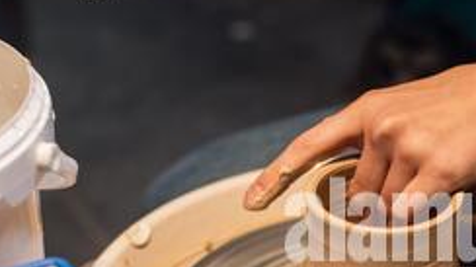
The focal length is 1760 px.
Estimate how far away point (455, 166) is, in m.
1.090
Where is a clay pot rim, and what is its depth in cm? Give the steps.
Location: (361, 228)
Opposite edges: (307, 190), (451, 219)
Apparent span = √((451 − 307)² + (219 − 190)²) = 147 px
Physical span ≈ 9.5 cm
Distance from the camera = focal length × physical span / apparent span = 1760 × 9.5 / 147 = 113.7 cm
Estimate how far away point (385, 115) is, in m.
1.099
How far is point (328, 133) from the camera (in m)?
1.114
